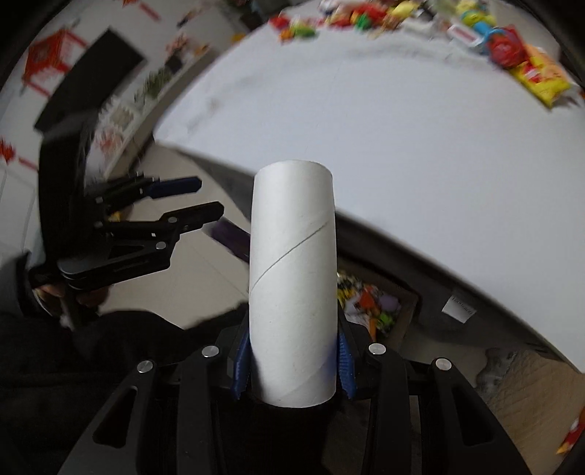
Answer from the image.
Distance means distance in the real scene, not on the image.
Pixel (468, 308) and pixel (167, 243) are 27.1 centimetres apart.
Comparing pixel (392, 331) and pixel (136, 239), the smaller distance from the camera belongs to pixel (136, 239).
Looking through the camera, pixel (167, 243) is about 12.8 centimetres away.
